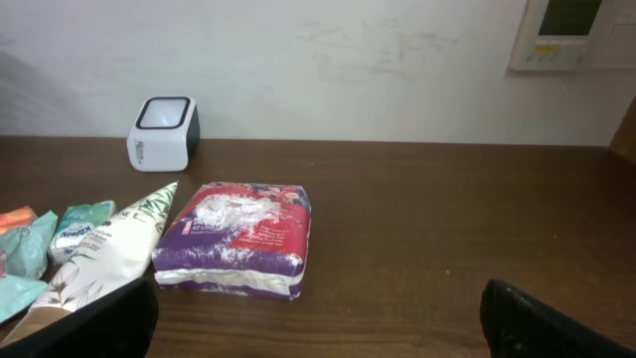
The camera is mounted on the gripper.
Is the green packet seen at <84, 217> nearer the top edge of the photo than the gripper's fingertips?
yes
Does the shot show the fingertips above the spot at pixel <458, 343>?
yes
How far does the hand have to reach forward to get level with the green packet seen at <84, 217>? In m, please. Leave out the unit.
0.231
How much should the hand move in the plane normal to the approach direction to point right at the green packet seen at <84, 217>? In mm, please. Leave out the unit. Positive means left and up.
(258, -116)
